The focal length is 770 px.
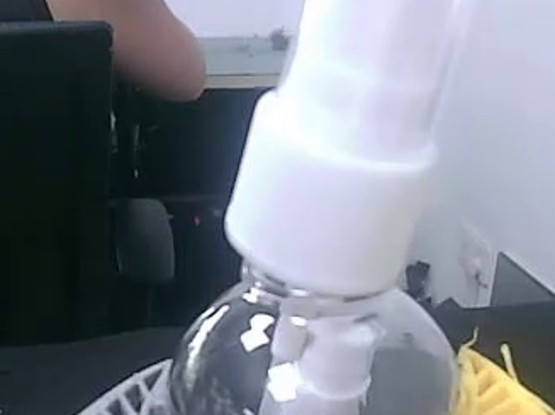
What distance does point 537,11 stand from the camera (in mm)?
1327

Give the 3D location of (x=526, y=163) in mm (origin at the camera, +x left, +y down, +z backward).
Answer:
(-443, -78, -1371)

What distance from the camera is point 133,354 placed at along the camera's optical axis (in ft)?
1.50

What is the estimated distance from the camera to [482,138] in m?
1.53

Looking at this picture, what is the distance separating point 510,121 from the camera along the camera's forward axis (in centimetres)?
142.8

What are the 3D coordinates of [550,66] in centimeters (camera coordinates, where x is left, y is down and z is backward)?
(-45.3, -23.3, -128.8)

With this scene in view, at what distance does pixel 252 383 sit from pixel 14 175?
60.9cm

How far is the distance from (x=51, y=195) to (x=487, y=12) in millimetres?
1070

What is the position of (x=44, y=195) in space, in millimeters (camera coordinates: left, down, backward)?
(207, -10, -691)

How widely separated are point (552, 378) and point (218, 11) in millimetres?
1788

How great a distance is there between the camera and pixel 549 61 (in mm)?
1294

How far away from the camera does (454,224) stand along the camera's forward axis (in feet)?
5.54

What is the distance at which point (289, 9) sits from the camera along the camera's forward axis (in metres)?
2.05

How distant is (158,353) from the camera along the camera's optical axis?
0.46m

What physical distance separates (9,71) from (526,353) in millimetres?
453

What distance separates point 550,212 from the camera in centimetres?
130.6
